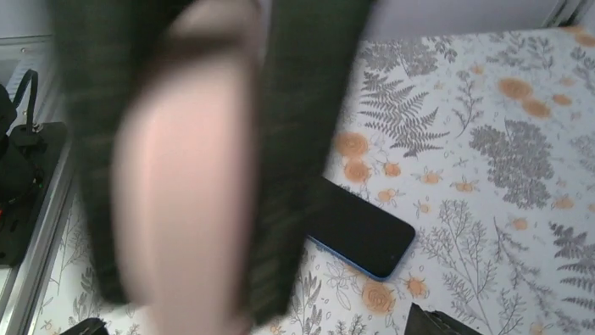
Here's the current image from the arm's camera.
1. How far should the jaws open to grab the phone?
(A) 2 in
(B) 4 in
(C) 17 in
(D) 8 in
B
